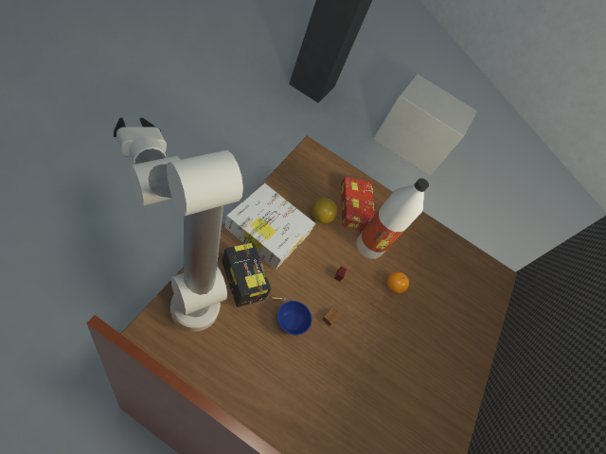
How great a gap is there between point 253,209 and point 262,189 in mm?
77

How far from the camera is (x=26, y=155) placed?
1.90 m

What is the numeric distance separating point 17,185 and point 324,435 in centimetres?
168.1

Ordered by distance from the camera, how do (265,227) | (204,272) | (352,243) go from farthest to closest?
1. (352,243)
2. (265,227)
3. (204,272)

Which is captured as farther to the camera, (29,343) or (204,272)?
(29,343)

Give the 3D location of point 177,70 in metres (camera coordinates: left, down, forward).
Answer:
(0.741, -0.924, 2.469)

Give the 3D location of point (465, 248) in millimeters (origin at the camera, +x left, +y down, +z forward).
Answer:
(-525, 69, 1379)

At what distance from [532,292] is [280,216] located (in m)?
0.75

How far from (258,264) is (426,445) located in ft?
1.93

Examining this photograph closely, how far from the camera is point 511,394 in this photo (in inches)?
39.72

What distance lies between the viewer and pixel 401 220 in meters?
1.08

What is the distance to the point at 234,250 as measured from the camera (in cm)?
105.0

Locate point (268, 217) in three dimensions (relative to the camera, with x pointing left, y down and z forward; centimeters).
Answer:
(9.5, -2.7, 114.7)

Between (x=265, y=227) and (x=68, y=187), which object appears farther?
(x=68, y=187)

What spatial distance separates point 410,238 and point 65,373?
1.29 meters

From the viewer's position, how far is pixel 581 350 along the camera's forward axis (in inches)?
35.02

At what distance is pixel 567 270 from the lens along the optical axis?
1126 millimetres

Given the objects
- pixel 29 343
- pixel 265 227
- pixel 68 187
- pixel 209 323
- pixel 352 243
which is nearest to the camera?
pixel 209 323

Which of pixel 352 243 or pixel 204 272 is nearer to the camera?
pixel 204 272

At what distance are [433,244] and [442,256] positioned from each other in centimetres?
4.8

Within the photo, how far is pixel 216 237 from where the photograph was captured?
29.69 inches

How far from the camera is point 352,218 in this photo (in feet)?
4.13

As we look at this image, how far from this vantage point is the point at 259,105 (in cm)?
251.1
